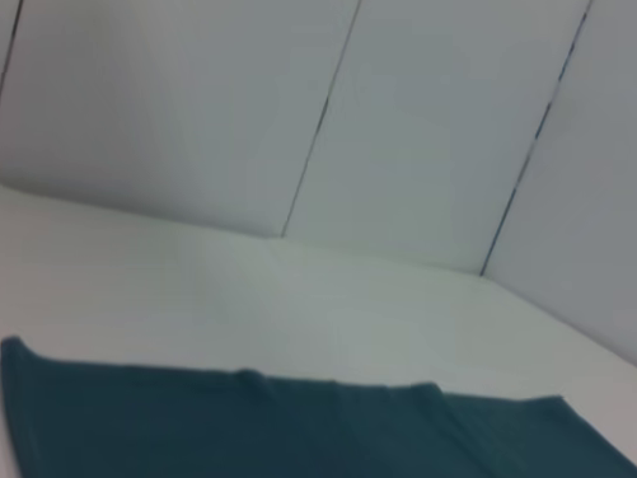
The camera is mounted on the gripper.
The photo places the surface at <249, 295> at a depth of 0.79 m.
The range from the camera to the surface at <443, 239> is 1.21 m.
For the surface at <630, 413> versus the surface at <196, 299>, closer to the camera is the surface at <196, 299>.
